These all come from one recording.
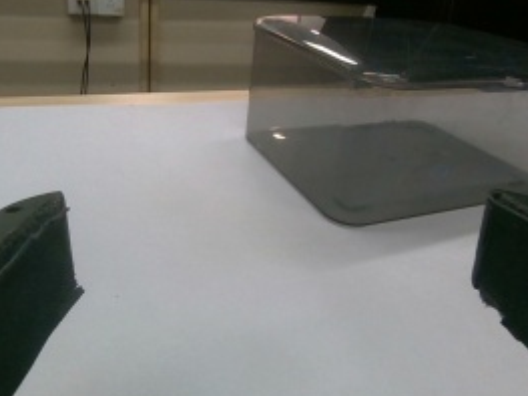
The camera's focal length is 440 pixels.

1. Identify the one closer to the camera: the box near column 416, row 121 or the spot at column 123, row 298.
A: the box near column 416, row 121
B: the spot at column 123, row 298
B
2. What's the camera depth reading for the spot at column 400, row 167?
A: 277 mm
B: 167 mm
A
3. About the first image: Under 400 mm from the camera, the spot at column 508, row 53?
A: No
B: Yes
B
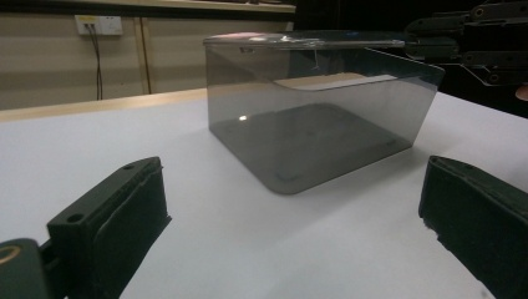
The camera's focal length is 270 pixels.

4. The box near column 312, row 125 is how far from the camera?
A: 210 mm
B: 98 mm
A
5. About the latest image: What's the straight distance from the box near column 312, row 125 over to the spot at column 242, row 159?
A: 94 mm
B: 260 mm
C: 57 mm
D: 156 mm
A
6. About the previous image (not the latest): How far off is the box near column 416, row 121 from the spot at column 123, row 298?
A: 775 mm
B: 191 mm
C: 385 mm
B
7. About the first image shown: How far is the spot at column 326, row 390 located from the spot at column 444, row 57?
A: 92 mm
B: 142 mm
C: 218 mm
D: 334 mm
C
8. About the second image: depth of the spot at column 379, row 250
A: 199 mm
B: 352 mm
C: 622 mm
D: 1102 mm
A
